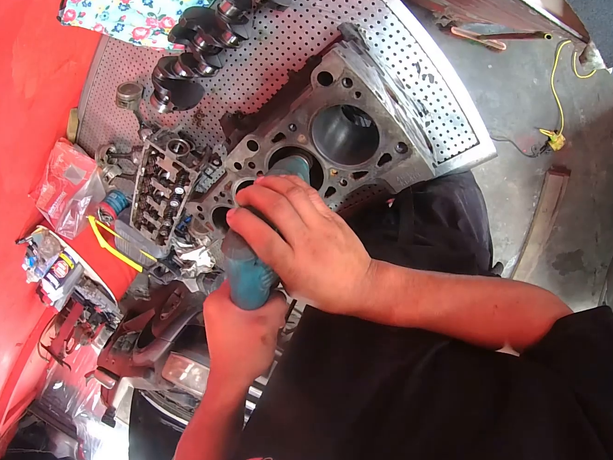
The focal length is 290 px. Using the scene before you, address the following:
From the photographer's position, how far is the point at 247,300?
240mm

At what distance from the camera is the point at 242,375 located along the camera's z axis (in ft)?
0.74

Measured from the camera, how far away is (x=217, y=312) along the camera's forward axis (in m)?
0.24

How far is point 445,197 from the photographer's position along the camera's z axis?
46.9 cm

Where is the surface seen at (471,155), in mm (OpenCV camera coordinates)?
(329, -155, 488)

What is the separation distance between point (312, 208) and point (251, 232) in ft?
0.20

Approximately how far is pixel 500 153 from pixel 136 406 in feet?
9.13

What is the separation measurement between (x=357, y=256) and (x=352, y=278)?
2.2cm

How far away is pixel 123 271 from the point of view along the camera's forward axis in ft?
3.46

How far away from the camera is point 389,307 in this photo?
0.805 ft

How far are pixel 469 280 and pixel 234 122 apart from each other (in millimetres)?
542

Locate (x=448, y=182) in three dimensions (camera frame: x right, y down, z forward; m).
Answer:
(0.287, -0.101, 0.522)

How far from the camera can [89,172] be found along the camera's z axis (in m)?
0.75

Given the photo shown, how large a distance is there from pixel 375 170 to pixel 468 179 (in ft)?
1.18

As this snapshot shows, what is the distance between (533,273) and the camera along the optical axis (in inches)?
51.61

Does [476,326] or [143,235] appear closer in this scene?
[476,326]

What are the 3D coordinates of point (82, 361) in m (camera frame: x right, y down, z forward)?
(-5.157, 2.878, 4.467)

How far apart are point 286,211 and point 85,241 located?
1.04 meters

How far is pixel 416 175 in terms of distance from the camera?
0.951ft

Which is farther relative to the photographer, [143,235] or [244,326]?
[143,235]
